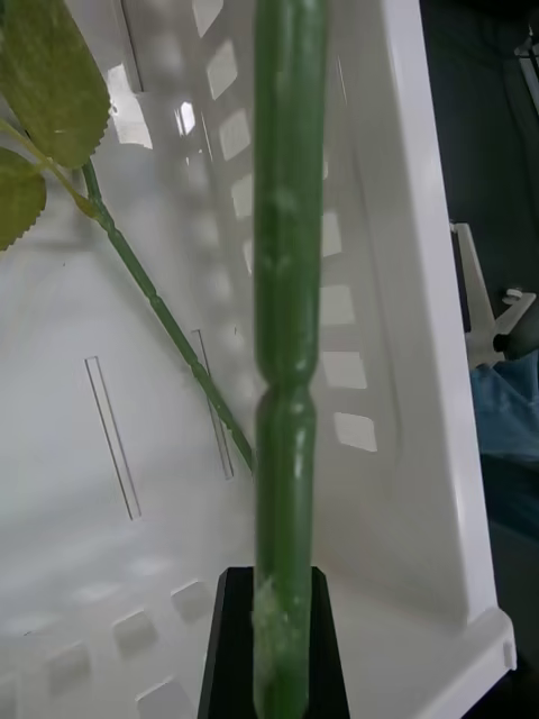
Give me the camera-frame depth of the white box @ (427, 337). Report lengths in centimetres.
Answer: It's 14.0 centimetres away.
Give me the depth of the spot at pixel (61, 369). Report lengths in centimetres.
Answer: It's 18.0 centimetres away.
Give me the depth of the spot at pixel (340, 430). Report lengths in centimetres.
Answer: It's 18.2 centimetres away.
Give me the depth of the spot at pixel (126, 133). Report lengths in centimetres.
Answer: It's 18.5 centimetres away.
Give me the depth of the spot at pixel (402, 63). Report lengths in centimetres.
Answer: It's 12.5 centimetres away.
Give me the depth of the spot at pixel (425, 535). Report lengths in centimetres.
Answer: It's 15.9 centimetres away.
